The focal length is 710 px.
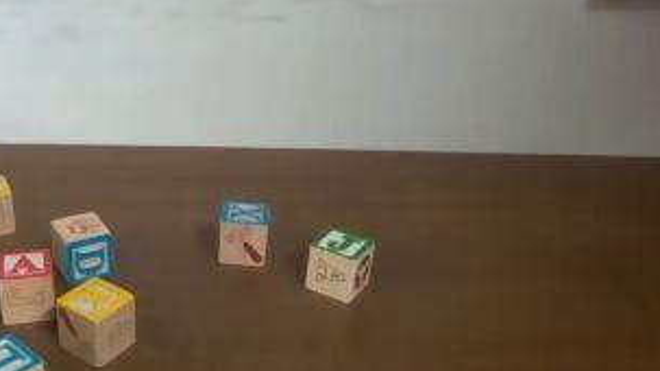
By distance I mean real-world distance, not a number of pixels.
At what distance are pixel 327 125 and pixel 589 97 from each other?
0.760 feet

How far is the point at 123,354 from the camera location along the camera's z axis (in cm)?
36.4

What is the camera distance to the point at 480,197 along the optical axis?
60.0 cm

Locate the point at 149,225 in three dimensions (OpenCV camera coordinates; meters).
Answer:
(-0.130, 0.029, 0.494)

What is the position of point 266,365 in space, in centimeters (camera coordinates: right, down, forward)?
(-3.4, 9.6, 37.4)

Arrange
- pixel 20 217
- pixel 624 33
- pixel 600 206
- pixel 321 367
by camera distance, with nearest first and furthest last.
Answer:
pixel 321 367 < pixel 20 217 < pixel 600 206 < pixel 624 33

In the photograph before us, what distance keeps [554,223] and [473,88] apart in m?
0.151

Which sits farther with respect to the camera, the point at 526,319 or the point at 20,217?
the point at 20,217

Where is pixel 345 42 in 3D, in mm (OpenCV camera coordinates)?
(9, -120, 620)

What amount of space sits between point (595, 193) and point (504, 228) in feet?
0.390

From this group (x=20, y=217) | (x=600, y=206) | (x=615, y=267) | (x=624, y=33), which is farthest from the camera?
(x=624, y=33)

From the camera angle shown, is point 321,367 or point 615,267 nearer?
point 321,367

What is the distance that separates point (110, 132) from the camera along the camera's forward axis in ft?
2.008

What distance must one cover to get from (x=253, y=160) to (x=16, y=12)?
0.234 meters

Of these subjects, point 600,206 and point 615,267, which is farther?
point 600,206

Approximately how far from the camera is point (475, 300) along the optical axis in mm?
459

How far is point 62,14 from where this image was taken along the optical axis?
1.835 feet

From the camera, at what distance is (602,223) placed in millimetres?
582

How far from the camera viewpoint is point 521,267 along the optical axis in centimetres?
50.4

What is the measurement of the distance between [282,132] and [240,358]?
0.304 meters

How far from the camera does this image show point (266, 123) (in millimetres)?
639

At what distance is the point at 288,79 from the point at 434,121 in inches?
5.49

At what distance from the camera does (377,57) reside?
63.2cm
